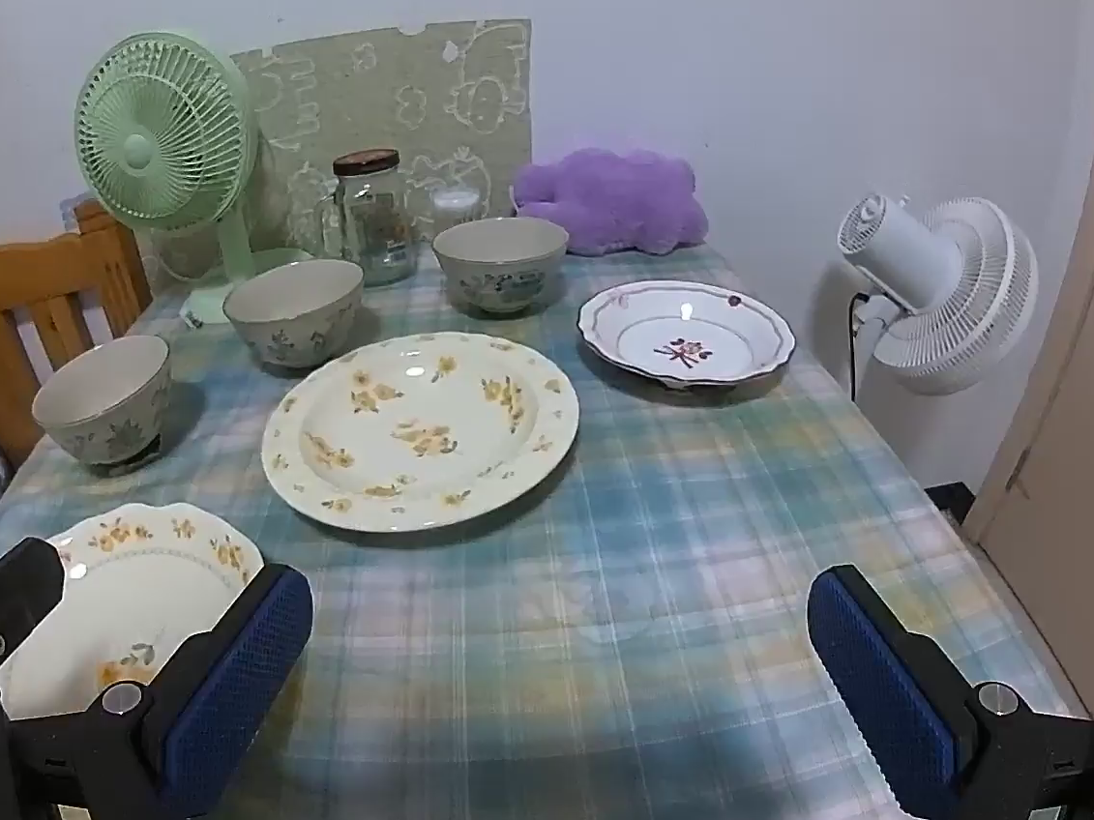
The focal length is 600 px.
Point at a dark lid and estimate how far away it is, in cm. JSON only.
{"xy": [378, 158], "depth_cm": 54.8}
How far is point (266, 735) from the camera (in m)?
0.217
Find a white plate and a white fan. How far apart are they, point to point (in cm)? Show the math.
White plate: at (410, 432), depth ≈ 39.7 cm
White fan: at (953, 279), depth ≈ 62.0 cm
Gap in the image plane ≈ 61.9 cm
Depth gap = 62.0 - 39.7 = 22.3 cm
Total distance = sqrt(gap in the image plane^2 + depth gap^2) = sqrt(61.9^2 + 22.3^2) = 65.8 cm
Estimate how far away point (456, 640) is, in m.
0.269
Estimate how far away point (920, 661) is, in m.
0.071
